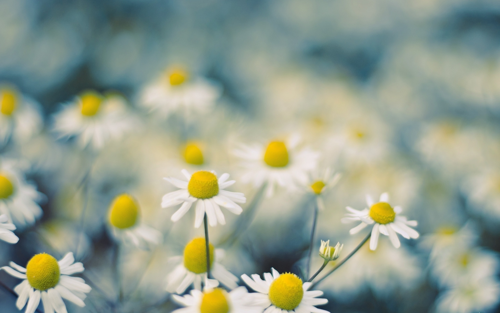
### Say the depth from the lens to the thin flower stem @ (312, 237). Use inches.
5.2 in

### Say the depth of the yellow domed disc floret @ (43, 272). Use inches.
4.9 in

